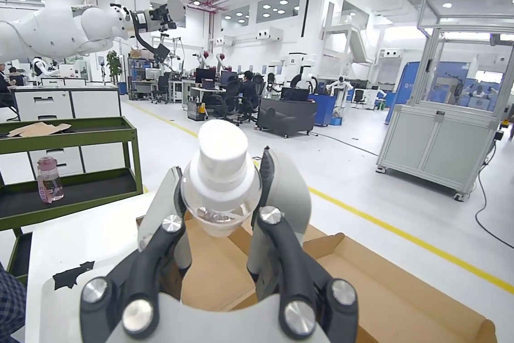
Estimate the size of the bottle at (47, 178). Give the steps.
True size ≈ 21.4 cm
Edges: (43, 157), (53, 201)
Apparent size = sqrt((53 - 43)^2 + (201 - 157)^2) = 45 px
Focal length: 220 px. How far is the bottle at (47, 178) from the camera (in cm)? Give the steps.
Distance = focal length * true size / apparent size = 220 * 21.4 / 45 = 104.6 cm
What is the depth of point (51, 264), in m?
0.497
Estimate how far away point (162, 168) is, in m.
2.314
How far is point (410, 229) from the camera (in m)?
1.541
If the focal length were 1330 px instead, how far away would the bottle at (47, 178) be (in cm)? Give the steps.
Distance = focal length * true size / apparent size = 1330 * 21.4 / 45 = 632.5 cm
